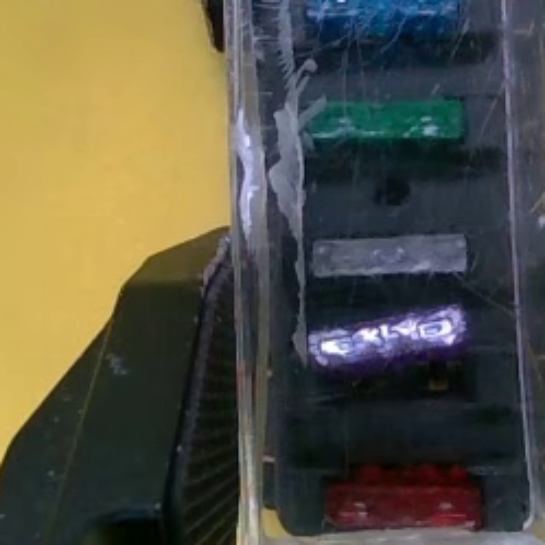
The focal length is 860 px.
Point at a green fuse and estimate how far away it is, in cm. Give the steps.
Position in the image: (344, 121)
Endpoints: (307, 125), (462, 119)
Size in the image = sqrt((462 - 307)**2 + (125 - 119)**2) = 155 px
Actual size ~ 1.7 cm
Distance from the camera = focal length * actual size / size in the image = 860 * 1.7 / 155 = 9.4 cm
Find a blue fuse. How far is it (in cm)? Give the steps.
Position in the image: (377, 12)
Endpoints: (307, 11), (460, 8)
Size in the image = sqrt((460 - 307)**2 + (11 - 8)**2) = 153 px
Actual size ~ 1.7 cm
Distance from the camera = focal length * actual size / size in the image = 860 * 1.7 / 153 = 9.6 cm
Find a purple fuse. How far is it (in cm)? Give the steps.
Position in the image: (421, 333)
Endpoints: (310, 357), (465, 325)
Size in the image = sqrt((465 - 310)**2 + (357 - 325)**2) = 158 px
Actual size ~ 1.7 cm
Distance from the camera = focal length * actual size / size in the image = 860 * 1.7 / 158 = 9.3 cm
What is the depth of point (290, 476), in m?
0.094
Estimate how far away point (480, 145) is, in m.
0.094
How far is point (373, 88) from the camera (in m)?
0.095
